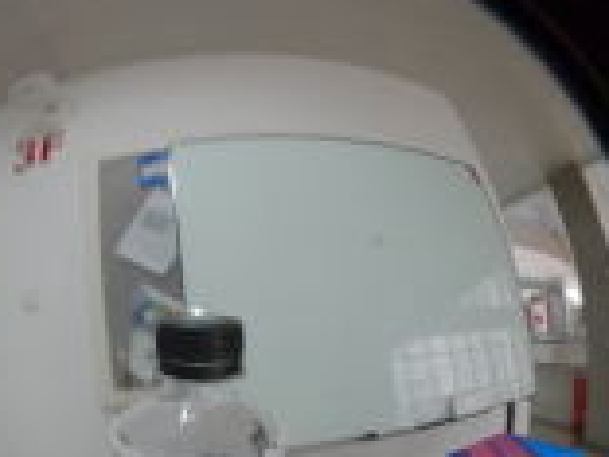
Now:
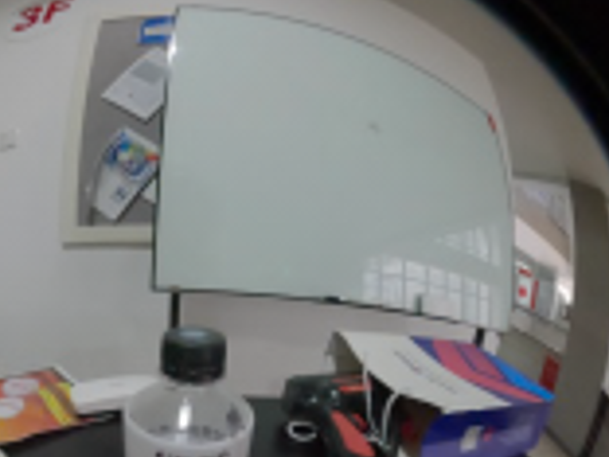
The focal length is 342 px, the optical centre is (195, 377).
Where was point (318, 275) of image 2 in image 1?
[353, 414]
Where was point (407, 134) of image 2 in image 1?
[409, 234]
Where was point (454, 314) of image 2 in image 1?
[485, 403]
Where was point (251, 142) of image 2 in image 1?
[269, 295]
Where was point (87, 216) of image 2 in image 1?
[123, 380]
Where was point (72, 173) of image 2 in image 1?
[101, 337]
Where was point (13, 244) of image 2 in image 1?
[53, 408]
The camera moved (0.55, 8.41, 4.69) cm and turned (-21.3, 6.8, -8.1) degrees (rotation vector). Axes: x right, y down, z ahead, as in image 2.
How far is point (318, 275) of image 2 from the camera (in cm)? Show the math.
Match in image 1: (353, 414)
Lens distortion: too large to triangulate
Depth by eye ~ 72.4 cm
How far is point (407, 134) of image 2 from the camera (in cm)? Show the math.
Match in image 1: (409, 234)
Lens distortion: too large to triangulate
Depth by eye ~ 60.1 cm
